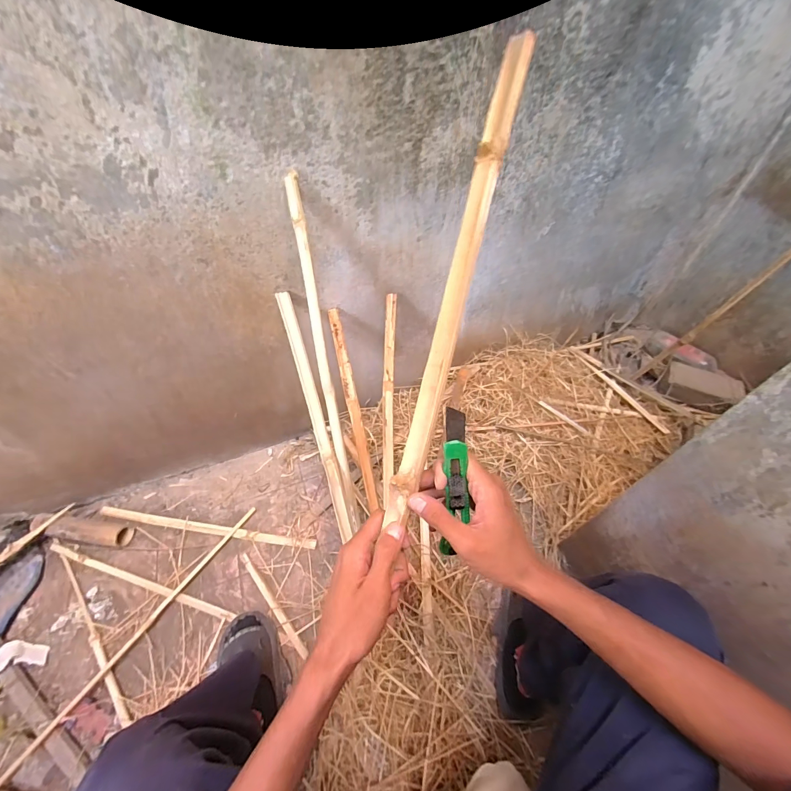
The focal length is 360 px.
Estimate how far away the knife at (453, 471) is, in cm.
35.2
